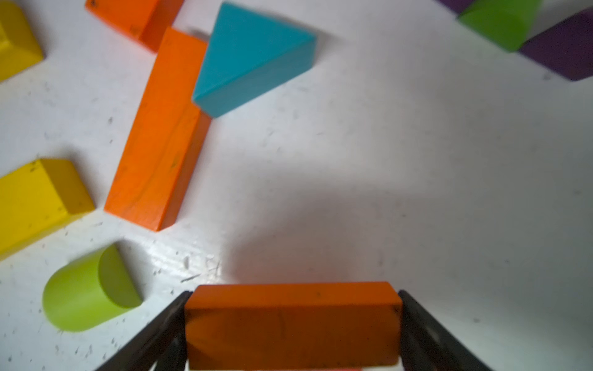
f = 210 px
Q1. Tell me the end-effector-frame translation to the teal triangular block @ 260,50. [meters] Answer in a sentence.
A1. Measured from the fingertips in the gripper's own frame, the teal triangular block @ 260,50 lies 0.015 m left, 0.095 m up and 0.037 m forward.

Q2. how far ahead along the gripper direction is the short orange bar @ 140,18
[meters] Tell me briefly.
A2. 0.057 m in the pointing direction.

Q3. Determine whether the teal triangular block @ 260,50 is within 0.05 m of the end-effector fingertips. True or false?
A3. False

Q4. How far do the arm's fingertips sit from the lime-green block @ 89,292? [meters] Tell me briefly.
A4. 0.099 m, roughly.

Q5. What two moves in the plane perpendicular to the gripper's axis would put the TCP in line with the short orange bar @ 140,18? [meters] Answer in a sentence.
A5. The alignment correction needed for the short orange bar @ 140,18 in the gripper's frame is 0.074 m left and 0.109 m up.

